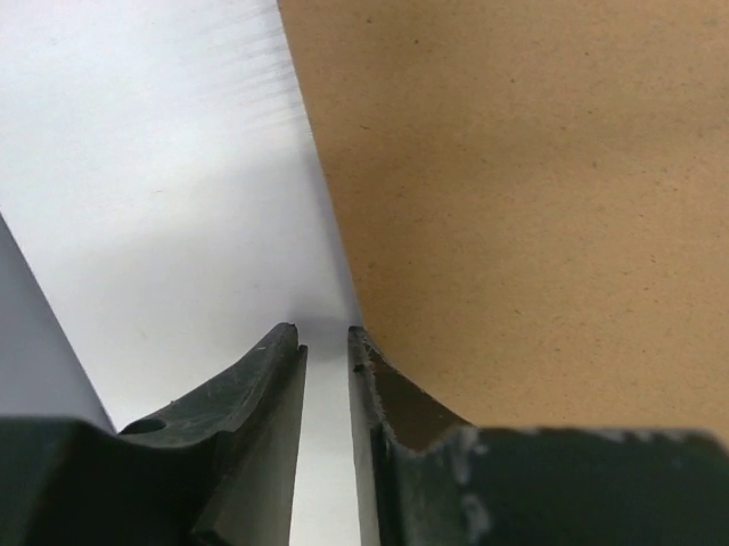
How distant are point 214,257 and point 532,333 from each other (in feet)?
0.31

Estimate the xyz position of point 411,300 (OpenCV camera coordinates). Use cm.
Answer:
(1.3, 0.8, 14.2)

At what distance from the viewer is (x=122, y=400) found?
0.561 ft

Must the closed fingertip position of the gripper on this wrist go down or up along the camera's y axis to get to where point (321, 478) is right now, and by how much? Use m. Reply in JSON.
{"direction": "down", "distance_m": 0.056}

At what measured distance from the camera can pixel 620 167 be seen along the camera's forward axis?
0.12 metres

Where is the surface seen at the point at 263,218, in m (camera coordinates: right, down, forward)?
(-0.028, -0.015, 0.136)

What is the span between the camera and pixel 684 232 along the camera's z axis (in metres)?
0.13

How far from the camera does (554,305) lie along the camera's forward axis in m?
0.14

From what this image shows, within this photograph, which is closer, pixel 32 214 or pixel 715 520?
pixel 715 520

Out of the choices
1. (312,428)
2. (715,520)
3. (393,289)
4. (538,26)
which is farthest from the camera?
(312,428)

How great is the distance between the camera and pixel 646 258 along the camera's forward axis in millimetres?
130

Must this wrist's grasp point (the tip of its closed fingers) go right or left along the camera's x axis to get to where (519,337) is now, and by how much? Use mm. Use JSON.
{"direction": "right", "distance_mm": 57}

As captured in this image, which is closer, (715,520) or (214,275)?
(715,520)

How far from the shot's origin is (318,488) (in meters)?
0.18

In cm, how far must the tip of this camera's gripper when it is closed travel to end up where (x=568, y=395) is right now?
7.6

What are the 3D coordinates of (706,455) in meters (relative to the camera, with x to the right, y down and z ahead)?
(0.023, 0.012, 0.033)

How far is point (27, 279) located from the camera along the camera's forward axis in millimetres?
156

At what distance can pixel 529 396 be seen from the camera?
0.498ft

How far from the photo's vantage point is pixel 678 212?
12.4 centimetres

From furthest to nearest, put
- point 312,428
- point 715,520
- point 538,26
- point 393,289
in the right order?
point 312,428
point 393,289
point 538,26
point 715,520

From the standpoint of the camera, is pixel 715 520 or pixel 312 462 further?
pixel 312 462

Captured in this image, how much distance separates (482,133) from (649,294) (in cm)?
6.3

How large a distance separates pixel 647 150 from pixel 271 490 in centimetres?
11.2

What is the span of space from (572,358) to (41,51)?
0.17 m

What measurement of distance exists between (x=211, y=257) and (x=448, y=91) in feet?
0.26

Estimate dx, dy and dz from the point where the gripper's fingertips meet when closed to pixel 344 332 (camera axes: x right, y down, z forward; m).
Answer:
(0.006, -0.001, 0.000)

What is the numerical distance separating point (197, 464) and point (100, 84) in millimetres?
115
